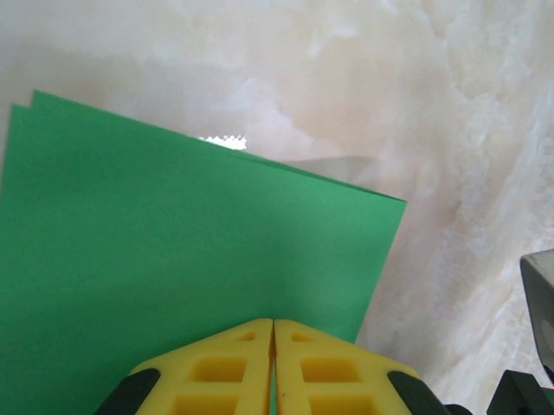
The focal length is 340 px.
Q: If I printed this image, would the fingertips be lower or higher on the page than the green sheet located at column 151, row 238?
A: lower
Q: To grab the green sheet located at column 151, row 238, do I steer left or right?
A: left
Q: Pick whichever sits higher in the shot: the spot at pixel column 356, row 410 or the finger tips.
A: the finger tips
